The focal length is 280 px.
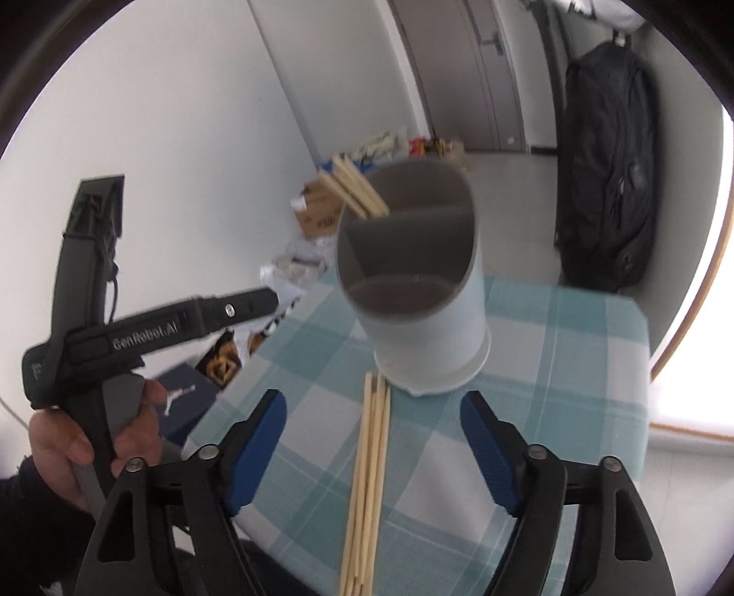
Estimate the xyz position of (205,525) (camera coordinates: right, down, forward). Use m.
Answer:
(-0.038, 0.046, 0.042)

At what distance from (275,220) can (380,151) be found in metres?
0.644

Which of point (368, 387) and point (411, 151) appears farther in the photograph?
point (411, 151)

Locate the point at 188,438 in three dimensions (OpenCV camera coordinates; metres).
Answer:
(-0.232, 0.148, 0.272)

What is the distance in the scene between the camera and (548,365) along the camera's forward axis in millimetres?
228

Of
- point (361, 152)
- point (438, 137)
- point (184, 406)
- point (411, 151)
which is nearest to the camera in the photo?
point (184, 406)

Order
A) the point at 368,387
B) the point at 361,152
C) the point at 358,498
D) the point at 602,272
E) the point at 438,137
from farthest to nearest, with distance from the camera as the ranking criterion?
the point at 438,137 > the point at 361,152 > the point at 602,272 > the point at 368,387 > the point at 358,498

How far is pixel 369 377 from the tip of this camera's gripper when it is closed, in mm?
149

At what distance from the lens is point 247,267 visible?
1.084 m

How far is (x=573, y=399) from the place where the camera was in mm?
196

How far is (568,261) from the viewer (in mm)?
427

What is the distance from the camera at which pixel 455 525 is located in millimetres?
159

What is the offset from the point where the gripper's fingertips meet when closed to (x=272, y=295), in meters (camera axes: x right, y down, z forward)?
(-0.066, -0.051, 0.039)

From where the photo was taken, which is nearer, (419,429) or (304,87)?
(419,429)

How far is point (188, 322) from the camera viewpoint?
109 millimetres

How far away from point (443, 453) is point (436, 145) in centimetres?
193.2

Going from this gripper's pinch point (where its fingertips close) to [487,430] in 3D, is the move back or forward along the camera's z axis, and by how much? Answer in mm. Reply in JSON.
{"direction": "back", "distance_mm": 48}

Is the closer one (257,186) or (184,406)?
(184,406)

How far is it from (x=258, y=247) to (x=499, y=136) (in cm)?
209.1

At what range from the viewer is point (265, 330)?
92.2cm

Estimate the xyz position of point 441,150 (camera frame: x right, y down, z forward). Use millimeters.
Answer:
(453, -1156, 1664)

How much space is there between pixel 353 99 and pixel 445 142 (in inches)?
28.87

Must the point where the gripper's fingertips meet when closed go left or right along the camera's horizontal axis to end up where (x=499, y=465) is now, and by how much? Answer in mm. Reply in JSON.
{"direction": "right", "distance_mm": 35}

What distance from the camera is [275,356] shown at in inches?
13.32

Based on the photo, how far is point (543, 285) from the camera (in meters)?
0.297

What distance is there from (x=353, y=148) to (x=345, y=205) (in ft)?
5.193

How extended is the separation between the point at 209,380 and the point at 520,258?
1.209 meters
